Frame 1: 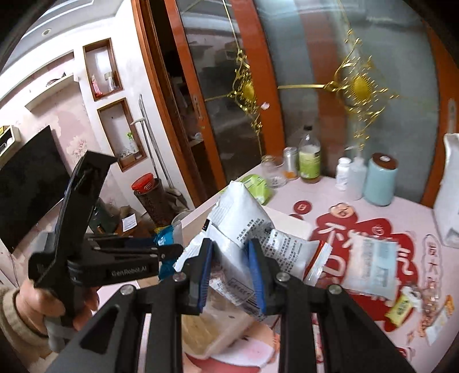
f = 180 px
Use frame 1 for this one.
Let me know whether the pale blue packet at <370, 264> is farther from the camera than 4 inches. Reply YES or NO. YES
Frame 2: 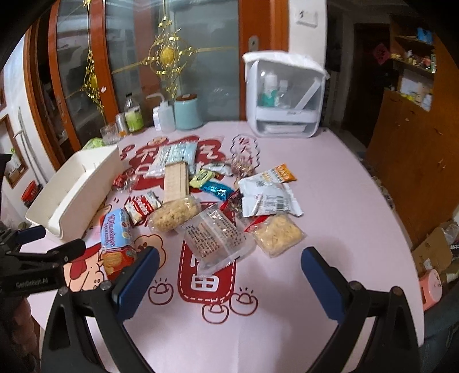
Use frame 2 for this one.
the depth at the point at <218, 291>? 9.5 inches
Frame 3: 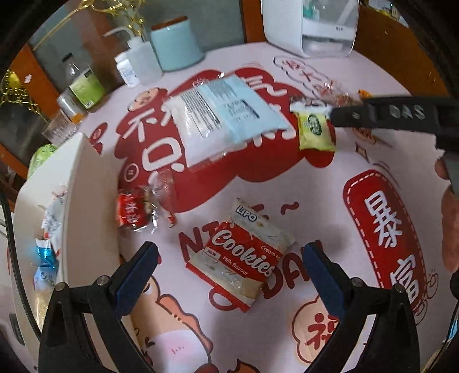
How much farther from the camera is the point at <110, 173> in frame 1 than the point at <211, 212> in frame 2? 39.0 inches
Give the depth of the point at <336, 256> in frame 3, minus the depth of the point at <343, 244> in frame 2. -5.6 inches
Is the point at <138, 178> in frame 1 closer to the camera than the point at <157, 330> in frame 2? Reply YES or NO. NO
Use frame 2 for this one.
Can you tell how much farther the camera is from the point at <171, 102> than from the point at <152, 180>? 9.6 inches
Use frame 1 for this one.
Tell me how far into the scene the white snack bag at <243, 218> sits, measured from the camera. 4.8 inches
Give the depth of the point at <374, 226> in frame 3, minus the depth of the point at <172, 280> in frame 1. 2.7 inches
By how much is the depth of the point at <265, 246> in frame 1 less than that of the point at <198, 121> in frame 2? 20.6 inches
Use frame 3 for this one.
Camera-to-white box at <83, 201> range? 5.0 inches
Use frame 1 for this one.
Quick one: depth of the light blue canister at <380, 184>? 14.2 inches
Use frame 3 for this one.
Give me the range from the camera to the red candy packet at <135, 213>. 6.2 inches
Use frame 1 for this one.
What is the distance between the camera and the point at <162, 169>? 58.7 inches
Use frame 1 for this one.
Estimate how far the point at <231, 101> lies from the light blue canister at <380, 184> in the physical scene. 27.7 inches
